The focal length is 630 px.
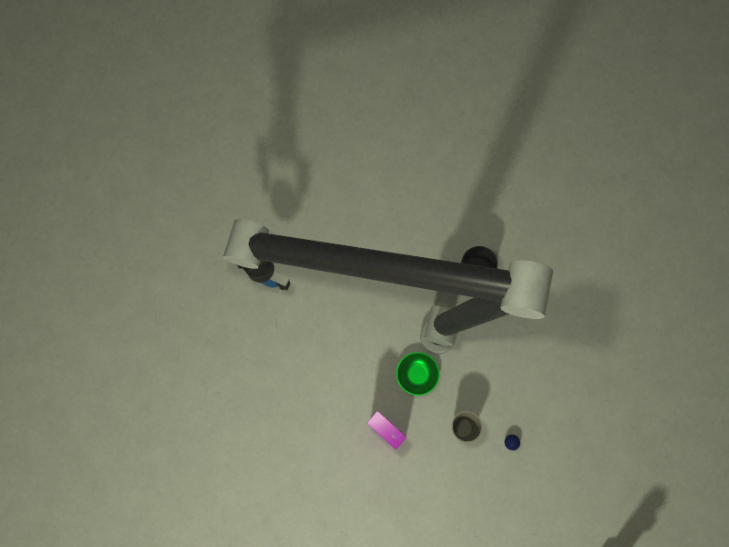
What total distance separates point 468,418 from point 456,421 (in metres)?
0.037

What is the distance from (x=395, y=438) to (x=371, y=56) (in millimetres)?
1109

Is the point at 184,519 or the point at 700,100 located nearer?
the point at 184,519

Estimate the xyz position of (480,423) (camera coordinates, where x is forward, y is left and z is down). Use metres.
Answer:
(1.491, -0.273, 0.352)

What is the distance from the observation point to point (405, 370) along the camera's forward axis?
1630 millimetres

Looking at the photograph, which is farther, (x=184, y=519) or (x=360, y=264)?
(x=184, y=519)

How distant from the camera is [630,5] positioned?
1875mm

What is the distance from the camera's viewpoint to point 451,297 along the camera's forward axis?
5.509ft

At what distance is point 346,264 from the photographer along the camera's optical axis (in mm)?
1122

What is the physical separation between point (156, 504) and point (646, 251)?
4.663ft

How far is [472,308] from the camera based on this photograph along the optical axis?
1.204m

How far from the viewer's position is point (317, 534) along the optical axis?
5.074 ft

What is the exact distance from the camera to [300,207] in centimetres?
176.6

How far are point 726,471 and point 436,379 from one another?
72.8cm

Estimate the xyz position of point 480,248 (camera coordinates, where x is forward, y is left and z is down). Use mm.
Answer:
(1616, -296, -64)

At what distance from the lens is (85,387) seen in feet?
5.474

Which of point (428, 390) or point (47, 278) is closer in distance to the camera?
point (428, 390)
